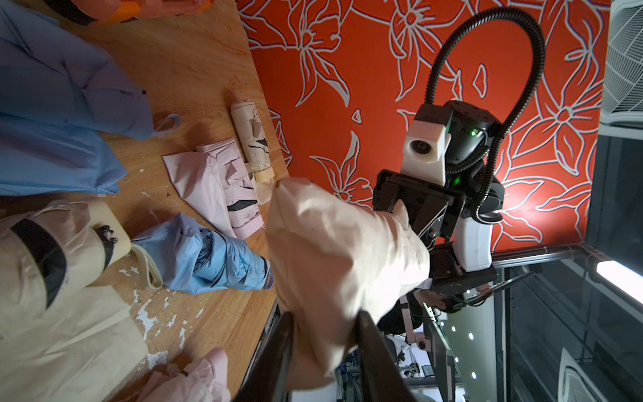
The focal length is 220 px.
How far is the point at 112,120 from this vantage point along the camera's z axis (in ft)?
0.68

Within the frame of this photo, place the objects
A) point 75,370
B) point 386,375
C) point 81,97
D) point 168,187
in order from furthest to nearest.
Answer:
point 168,187, point 81,97, point 75,370, point 386,375

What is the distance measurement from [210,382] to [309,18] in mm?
799

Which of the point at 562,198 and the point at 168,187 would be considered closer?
the point at 168,187

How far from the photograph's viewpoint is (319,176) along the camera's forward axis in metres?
0.82

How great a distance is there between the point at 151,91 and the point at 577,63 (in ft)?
3.27

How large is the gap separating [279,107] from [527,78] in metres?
0.74

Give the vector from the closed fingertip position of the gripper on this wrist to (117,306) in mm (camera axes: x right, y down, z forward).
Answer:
(-178, 39, 97)

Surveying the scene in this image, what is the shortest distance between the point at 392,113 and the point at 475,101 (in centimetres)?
24.2

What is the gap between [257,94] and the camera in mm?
615

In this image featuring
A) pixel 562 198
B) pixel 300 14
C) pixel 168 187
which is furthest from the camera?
pixel 562 198

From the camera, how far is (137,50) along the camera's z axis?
283 mm

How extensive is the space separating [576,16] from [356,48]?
0.57 m

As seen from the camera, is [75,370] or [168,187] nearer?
[75,370]

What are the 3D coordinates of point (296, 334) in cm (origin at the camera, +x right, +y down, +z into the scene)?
(-1.2, 5.3, 9.1)

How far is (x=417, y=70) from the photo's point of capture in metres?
0.67

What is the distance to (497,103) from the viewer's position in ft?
2.21

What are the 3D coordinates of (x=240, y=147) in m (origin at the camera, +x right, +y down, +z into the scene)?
(-0.181, -0.095, 0.480)

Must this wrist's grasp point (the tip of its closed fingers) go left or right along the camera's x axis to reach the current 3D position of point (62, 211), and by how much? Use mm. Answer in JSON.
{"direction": "left", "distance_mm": 183}

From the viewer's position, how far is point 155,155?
28.0cm

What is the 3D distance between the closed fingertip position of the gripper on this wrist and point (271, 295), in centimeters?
43.0

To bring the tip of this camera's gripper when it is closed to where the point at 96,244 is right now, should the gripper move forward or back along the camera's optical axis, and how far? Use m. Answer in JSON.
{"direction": "forward", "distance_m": 0.066}

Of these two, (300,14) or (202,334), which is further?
(300,14)

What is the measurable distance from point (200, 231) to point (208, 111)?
0.22m

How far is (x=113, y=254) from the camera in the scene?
6.98 inches

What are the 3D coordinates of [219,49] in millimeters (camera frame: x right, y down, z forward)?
(-223, -287, 474)

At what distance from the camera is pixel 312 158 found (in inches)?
31.53
